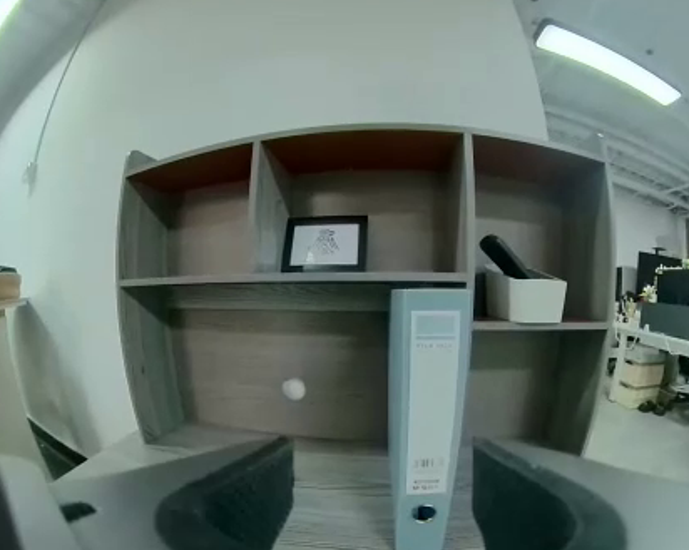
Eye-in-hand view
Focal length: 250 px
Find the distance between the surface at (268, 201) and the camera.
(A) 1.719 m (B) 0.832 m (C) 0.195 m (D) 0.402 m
D
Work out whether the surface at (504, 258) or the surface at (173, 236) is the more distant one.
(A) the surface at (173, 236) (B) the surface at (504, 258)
A
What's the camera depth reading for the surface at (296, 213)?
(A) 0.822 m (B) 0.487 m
B
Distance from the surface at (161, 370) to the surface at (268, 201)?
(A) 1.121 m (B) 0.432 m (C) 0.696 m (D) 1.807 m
B
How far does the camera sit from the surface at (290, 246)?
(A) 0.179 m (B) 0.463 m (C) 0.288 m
B
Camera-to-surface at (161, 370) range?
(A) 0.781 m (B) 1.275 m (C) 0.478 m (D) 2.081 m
C
